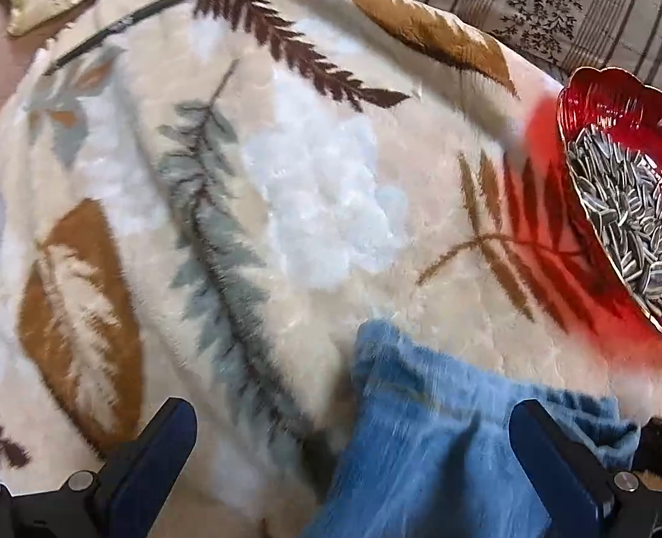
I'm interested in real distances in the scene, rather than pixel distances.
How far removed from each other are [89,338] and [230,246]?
0.306 ft

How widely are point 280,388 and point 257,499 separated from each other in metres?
0.052

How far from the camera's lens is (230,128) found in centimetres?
20.5

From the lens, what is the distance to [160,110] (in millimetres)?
205

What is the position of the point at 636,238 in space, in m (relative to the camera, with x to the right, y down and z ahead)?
(0.197, -0.024, 0.179)

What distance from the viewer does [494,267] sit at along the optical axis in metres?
0.179

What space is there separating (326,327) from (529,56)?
262 mm

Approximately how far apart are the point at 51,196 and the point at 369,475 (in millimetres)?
245

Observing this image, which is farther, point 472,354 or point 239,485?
point 472,354

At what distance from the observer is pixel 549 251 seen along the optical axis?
180mm

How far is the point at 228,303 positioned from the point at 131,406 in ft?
0.242

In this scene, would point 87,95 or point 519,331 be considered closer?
point 519,331

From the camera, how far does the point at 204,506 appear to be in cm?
13.6

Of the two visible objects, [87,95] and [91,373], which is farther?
[87,95]

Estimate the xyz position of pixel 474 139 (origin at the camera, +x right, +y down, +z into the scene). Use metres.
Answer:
(0.086, -0.080, 0.204)

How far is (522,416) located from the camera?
94 millimetres

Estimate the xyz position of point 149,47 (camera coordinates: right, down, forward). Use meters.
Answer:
(-0.145, -0.177, 0.229)

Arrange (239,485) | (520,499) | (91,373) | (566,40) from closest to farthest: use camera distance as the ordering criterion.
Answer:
(520,499) < (239,485) < (91,373) < (566,40)

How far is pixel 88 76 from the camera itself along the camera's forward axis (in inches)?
8.98

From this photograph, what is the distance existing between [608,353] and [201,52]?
33.0 cm

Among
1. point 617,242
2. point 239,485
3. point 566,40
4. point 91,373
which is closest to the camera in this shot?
point 239,485

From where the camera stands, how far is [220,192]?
191 mm

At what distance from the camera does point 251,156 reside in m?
0.200
